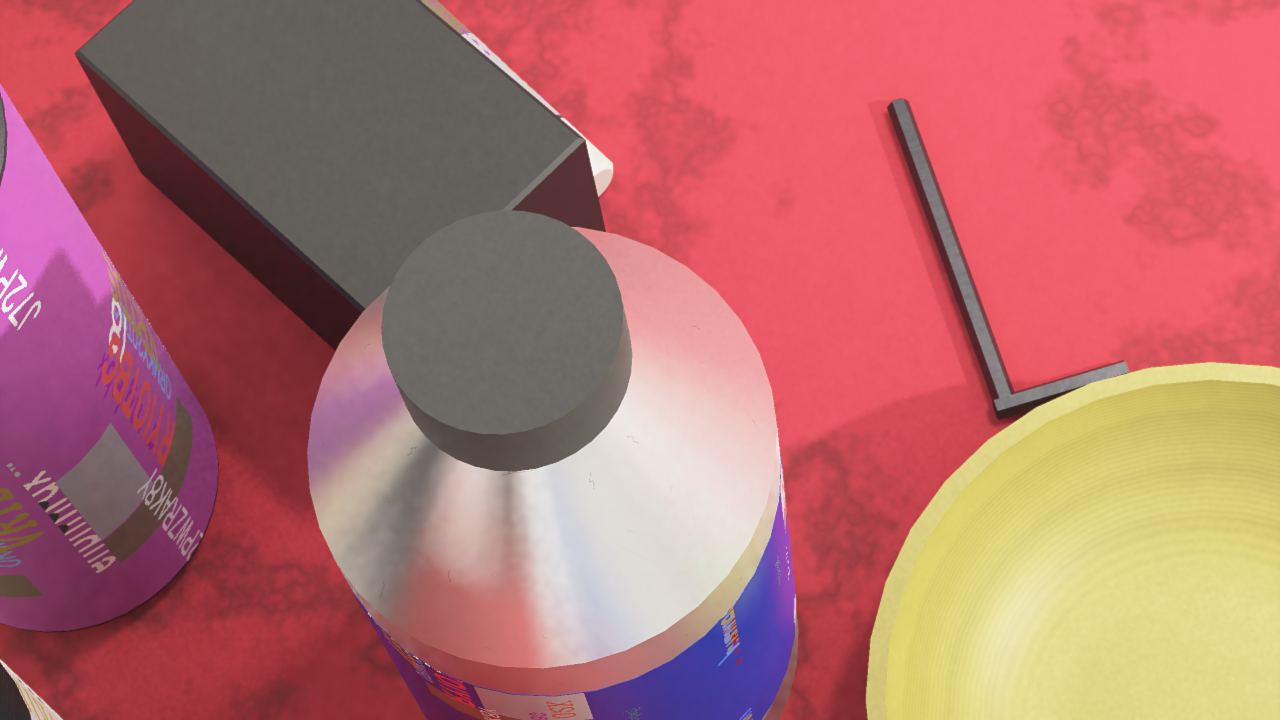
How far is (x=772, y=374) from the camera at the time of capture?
0.483 m

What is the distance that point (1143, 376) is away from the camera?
0.450 metres

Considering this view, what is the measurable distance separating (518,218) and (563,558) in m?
0.045

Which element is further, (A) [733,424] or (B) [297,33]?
(B) [297,33]

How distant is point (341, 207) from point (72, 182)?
0.268ft

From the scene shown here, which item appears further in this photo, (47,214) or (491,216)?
(47,214)

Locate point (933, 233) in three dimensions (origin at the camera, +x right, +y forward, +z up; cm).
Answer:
(5.1, 48.9, 2.2)

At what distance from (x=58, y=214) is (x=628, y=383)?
9.0 cm

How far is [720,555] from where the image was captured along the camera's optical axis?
0.370 m

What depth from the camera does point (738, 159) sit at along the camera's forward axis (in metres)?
0.500

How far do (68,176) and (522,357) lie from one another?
0.195m

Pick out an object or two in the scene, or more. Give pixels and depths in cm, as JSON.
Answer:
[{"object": "block", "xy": [329, 137], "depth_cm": 45.5}, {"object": "bottle", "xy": [559, 482], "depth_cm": 35.3}]

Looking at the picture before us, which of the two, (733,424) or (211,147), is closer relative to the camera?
(733,424)

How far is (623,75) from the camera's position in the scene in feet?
1.668

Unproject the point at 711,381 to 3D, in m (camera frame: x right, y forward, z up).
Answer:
(0.009, 0.370, -0.003)

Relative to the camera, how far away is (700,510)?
0.366 m

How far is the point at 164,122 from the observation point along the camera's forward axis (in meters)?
0.459

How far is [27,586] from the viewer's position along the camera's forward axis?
44.9 cm
